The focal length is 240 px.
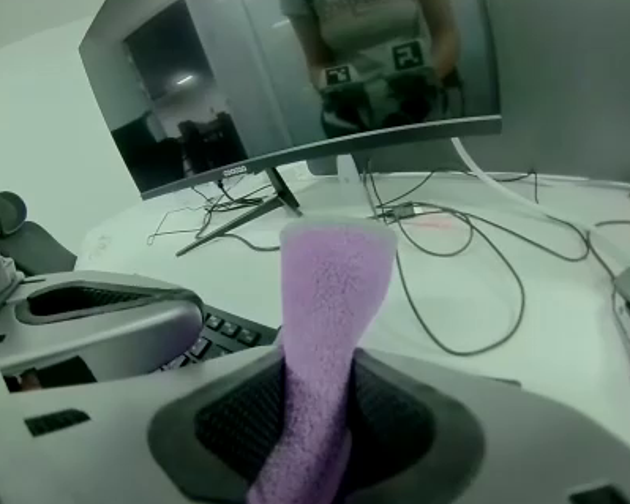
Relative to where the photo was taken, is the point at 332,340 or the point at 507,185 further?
the point at 507,185

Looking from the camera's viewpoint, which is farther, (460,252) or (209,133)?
(209,133)

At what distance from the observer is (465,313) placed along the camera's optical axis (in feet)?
0.509

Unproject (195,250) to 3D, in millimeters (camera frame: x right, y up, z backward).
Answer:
(-211, 0, -395)

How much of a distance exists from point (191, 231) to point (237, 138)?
0.303m

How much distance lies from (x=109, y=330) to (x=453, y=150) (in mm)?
422

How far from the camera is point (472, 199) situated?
26.7 cm

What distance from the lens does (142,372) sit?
8.4 cm

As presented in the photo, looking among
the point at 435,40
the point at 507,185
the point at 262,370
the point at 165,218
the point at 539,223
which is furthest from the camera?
the point at 165,218

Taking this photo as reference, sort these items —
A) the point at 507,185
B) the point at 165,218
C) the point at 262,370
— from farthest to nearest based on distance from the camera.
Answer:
the point at 165,218
the point at 507,185
the point at 262,370

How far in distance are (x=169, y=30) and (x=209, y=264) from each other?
32.9 centimetres

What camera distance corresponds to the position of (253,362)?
9.4cm

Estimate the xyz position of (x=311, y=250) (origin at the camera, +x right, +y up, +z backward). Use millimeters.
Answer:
(-1, 1, -109)

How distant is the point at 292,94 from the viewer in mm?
215

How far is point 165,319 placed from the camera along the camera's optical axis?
0.090 meters

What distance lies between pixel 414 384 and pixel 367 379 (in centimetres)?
2.6

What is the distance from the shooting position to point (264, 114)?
24.1 centimetres

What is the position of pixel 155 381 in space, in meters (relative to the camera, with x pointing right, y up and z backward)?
(-0.049, -0.041, -0.062)

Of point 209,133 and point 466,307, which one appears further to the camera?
point 209,133

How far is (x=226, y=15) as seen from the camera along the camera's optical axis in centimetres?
17.7

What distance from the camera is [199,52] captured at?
8.44 inches

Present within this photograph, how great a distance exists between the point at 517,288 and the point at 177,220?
2.374 feet

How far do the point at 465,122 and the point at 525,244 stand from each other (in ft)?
0.417
